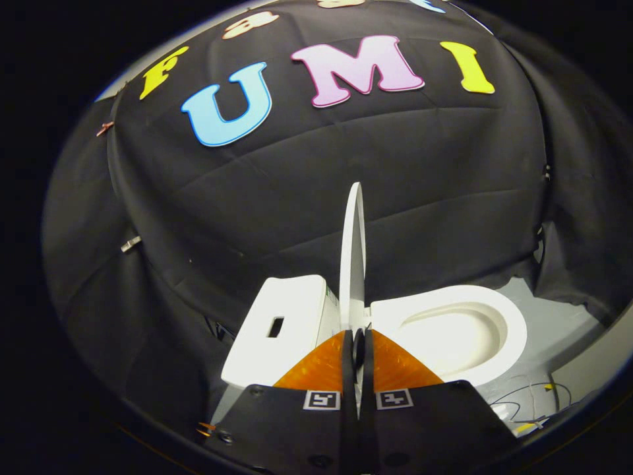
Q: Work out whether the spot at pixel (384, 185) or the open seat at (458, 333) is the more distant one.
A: The spot at pixel (384, 185)
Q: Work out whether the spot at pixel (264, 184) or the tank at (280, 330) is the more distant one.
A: The spot at pixel (264, 184)
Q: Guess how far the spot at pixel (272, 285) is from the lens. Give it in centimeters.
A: 58.2 centimeters
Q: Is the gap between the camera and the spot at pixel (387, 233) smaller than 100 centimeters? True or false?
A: True
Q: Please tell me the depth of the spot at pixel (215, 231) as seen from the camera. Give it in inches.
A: 30.4 inches
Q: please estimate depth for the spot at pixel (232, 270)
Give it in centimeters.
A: 86.1 centimeters
